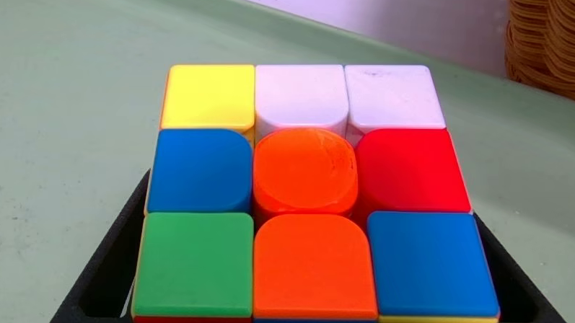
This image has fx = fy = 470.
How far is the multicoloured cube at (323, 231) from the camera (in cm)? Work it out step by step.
Physical size ≈ 5.4 cm
Edge pixels: (143, 230), (477, 233)
Size in the image = sqrt((477 - 143)^2 + (233 - 230)^2) = 334 px
Distance = focal length * physical size / size in the image = 470 * 5.4 / 334 = 7.6 cm
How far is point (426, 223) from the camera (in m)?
0.077
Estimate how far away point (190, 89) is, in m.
0.094
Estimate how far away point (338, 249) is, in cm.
7.4
